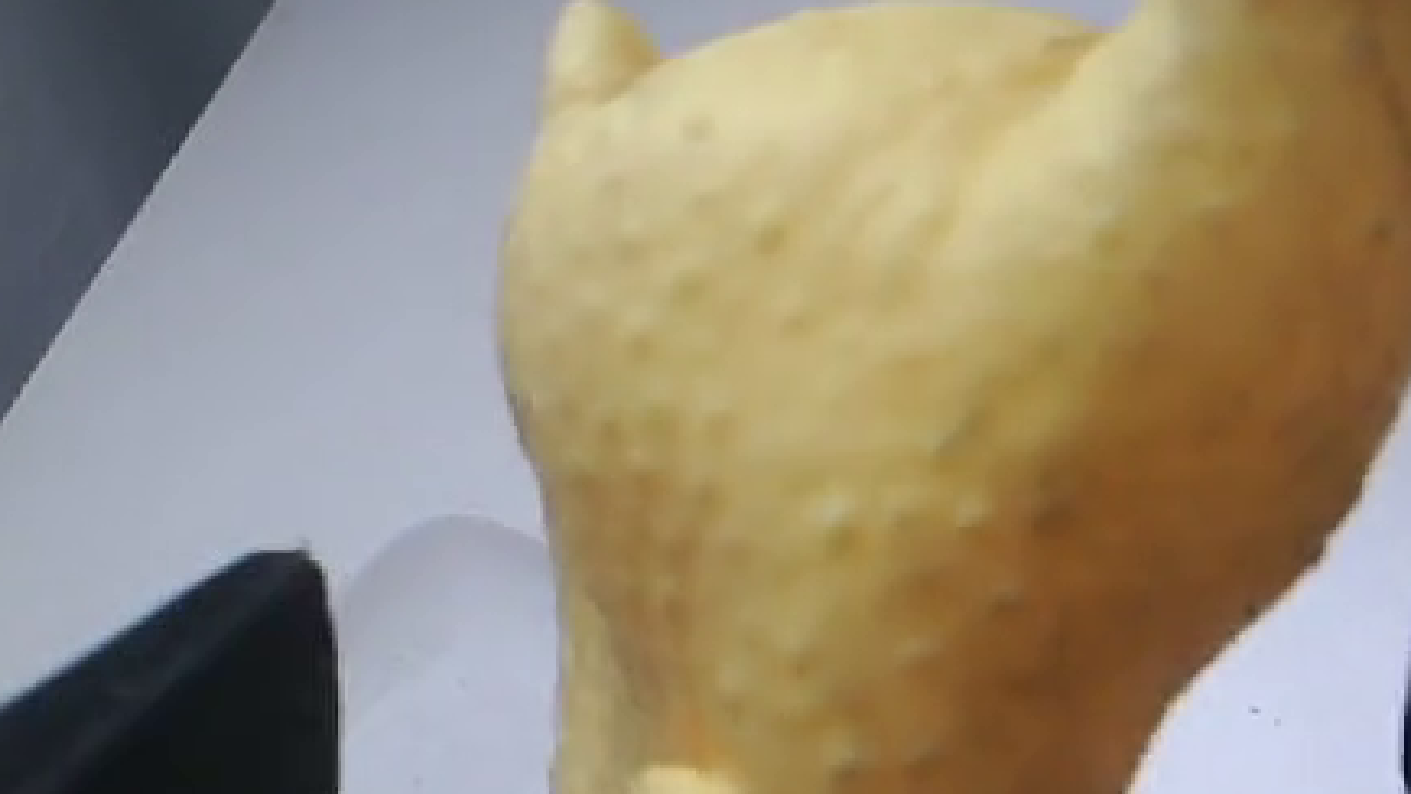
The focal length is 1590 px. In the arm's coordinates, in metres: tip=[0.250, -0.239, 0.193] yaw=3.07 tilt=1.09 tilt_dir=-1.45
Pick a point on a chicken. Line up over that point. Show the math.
Chicken: at (934, 571)
Going straight down, the gripper lands at: (883, 725)
Offset right in the picture ~ 0.015 m
Offset up in the picture ~ -0.008 m, after correcting for the viewing angle (in raw pixels, the point is above the landing spot)
Picture right, in the arm's axes = (cos(yaw), sin(yaw)) = (cos(3.07), sin(3.07)) = (-0.997, 0.072)
Picture up, in the arm's axes = (-sin(yaw), cos(yaw)) = (-0.072, -0.997)
Move = offset right * picture right + offset up * picture up = 0.015 * (-0.997, 0.072) + (-0.008) * (-0.072, -0.997) = (-0.014, 0.009) m
Target = tip + move = (0.250, -0.239) + (-0.014, 0.009) = (0.236, -0.230) m
Length of the move = sqrt((-0.014)**2 + 0.009**2) = 0.017 m
Lined up before the move (within 0.02 m)? 0.017 < 0.02, so yes
